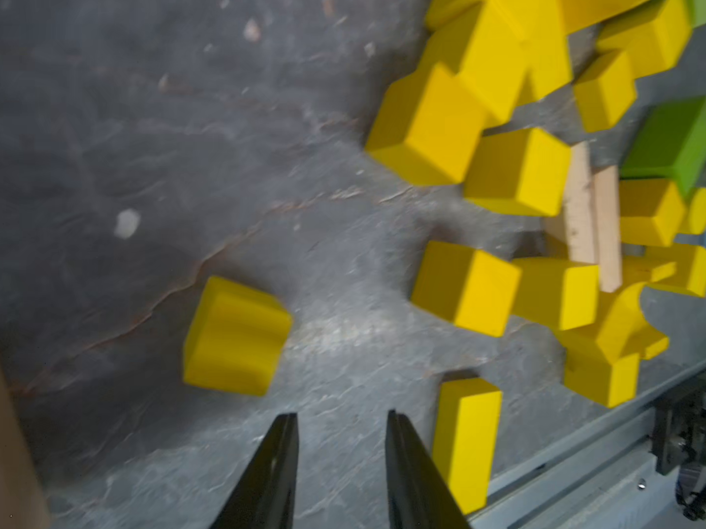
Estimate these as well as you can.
In the photo, do the fingertips sit to the right or to the left of the yellow cube @ x=431, y=117?
Left
Should the gripper move to the right or to the left in order to pull away from the yellow block @ x=470, y=398?
Left
Vertically in the image, from the yellow block @ x=470, y=398 to the yellow cube @ x=431, y=117: up or down?
Up
If the gripper moves 2 cm forward, will its fingertips overshoot the yellow block @ x=470, y=398?
No
